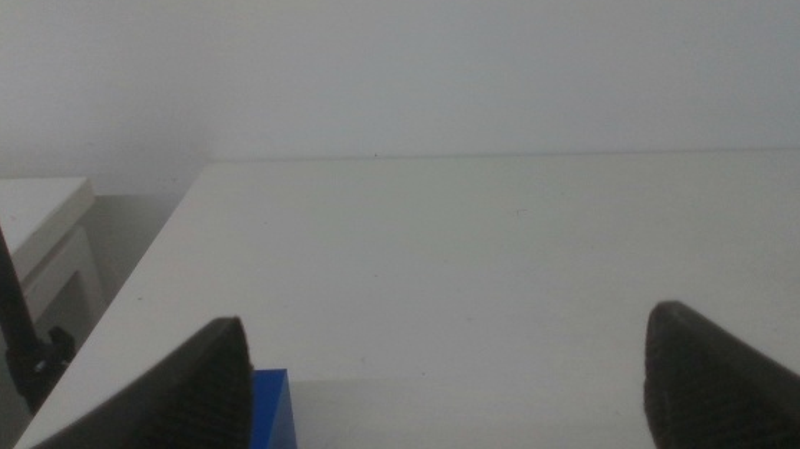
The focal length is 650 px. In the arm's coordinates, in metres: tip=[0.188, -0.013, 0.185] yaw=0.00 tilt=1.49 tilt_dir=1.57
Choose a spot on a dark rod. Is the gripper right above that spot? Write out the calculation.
Dark rod: at (3, 290)
Going straight down, the gripper lands: below the image
Offset right in the image ≈ -0.284 m
Offset up in the image ≈ 0.262 m
Image right, in the arm's axes = (cos(yaw), sin(yaw)) = (cos(0.00), sin(0.00)) = (1.000, 0.000)
Image up, in the arm's axes = (-sin(yaw), cos(yaw)) = (0.000, 1.000)
Move = offset right × image right + offset up × image up = -0.284 × (1.000, 0.000) + 0.262 × (0.000, 1.000) = (-0.284, 0.262) m
New position = tip + move = (0.188, -0.013) + (-0.284, 0.262) = (-0.096, 0.249) m
Distance to move = √((-0.284)² + 0.262²) = 0.386 m
Lined up (within 0.02 m)? 0.386 ≥ 0.02, so no
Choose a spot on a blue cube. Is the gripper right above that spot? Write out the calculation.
Blue cube: at (272, 408)
Going straight down, the gripper lands: below the image
Offset right in the image ≈ -0.073 m
Offset up in the image ≈ 0.120 m
Image right, in the arm's axes = (cos(yaw), sin(yaw)) = (cos(0.00), sin(0.00)) = (1.000, 0.000)
Image up, in the arm's axes = (-sin(yaw), cos(yaw)) = (0.000, 1.000)
Move = offset right × image right + offset up × image up = -0.073 × (1.000, 0.000) + 0.120 × (0.000, 1.000) = (-0.073, 0.120) m
New position = tip + move = (0.188, -0.013) + (-0.073, 0.120) = (0.115, 0.107) m
Distance to move = √((-0.073)² + 0.120²) = 0.140 m
Lined up (within 0.02 m)? 0.140 ≥ 0.02, so no
